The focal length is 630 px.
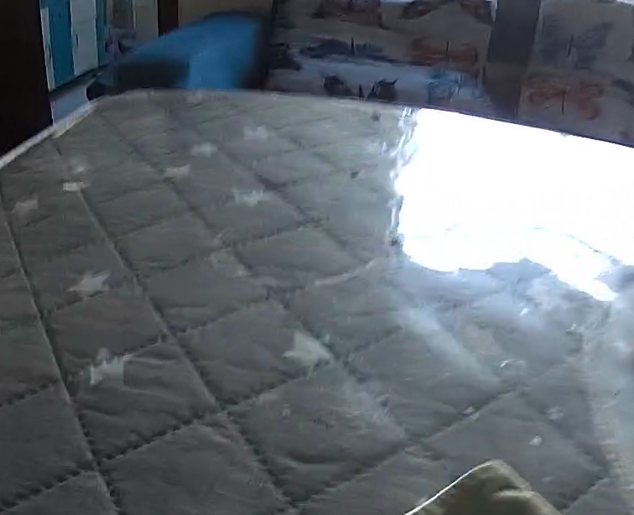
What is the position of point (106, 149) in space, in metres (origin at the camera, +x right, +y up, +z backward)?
(-0.168, 0.091, -0.476)

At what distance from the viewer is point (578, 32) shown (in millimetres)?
1602

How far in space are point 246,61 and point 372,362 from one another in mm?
1475

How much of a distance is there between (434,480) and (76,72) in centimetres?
350.5

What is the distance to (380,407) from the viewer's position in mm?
236

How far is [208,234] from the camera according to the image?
35.2cm

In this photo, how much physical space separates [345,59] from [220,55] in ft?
1.209

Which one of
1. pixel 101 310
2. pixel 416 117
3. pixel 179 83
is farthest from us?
pixel 179 83

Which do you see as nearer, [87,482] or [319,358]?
[87,482]

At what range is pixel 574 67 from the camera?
1.622 m

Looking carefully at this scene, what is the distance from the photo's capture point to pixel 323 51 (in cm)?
167.6

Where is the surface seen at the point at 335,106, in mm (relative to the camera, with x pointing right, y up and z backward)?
(14, 140, -562)

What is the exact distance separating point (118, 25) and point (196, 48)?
8.146ft

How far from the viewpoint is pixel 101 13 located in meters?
3.300

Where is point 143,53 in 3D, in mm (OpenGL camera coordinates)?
(-395, 477, -1332)

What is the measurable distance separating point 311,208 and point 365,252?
5.9cm

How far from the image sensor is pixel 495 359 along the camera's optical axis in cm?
26.3

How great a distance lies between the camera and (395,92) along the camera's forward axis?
1582 millimetres

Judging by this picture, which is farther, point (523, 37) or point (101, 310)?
point (523, 37)

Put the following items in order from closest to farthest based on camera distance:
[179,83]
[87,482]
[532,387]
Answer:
[87,482], [532,387], [179,83]

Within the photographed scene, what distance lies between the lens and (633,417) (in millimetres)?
231

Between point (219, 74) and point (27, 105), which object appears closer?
point (219, 74)

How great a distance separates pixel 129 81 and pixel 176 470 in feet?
4.059
